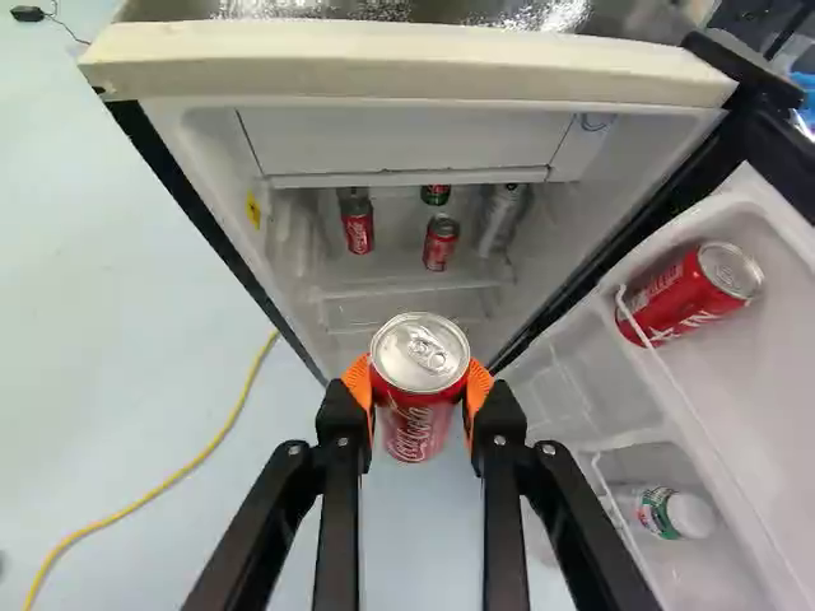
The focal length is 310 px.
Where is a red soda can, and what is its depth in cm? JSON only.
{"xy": [442, 228], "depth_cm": 52.2}
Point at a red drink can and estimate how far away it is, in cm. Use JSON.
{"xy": [420, 350], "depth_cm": 17.5}
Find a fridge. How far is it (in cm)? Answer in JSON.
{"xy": [646, 149], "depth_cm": 29.4}
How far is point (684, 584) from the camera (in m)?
0.320
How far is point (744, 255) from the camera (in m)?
0.237
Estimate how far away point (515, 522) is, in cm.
9.6
